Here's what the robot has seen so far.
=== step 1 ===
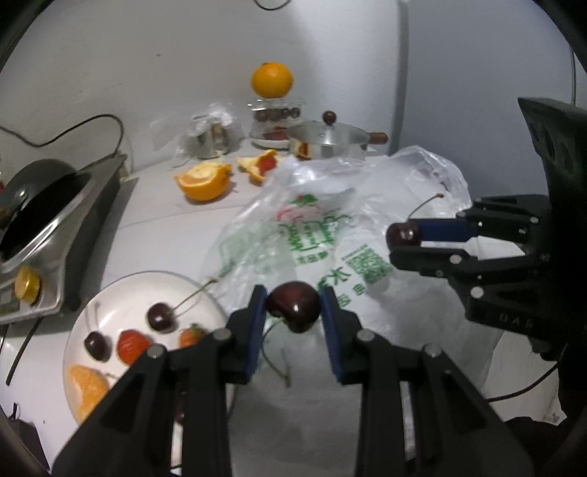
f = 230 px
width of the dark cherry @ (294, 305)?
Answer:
1.1 in.
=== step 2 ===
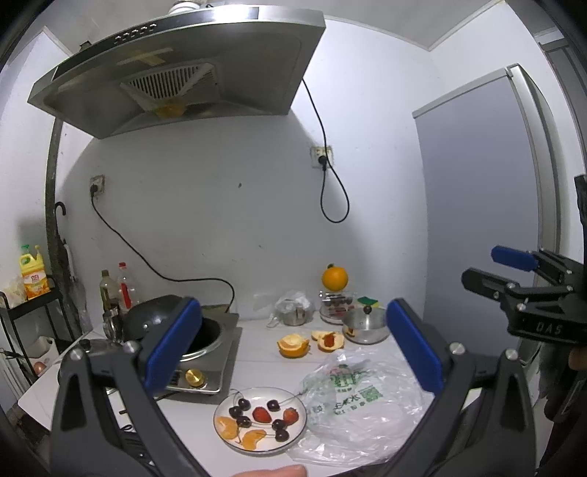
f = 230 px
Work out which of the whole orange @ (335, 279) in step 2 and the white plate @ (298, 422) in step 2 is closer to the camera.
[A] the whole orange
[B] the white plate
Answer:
B
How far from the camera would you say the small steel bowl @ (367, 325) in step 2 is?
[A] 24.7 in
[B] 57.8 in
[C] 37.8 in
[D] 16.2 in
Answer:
A
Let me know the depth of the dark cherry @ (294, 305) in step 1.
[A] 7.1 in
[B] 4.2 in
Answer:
B
